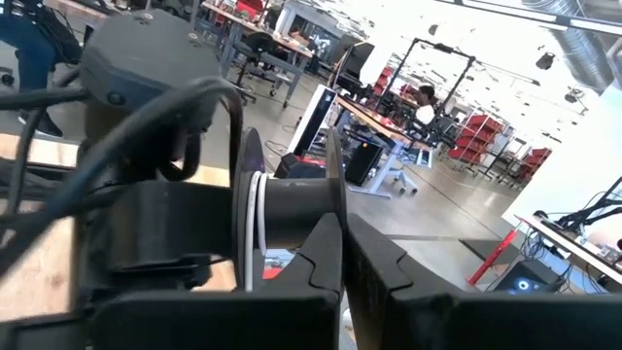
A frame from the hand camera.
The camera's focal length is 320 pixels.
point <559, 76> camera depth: 4.69 m
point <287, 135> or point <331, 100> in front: point <331, 100>
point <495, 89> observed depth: 5.04 m
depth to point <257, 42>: 4.27 m
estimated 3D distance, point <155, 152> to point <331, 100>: 2.35 m
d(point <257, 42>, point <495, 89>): 3.85 m
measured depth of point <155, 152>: 0.18 m
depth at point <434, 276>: 0.06 m
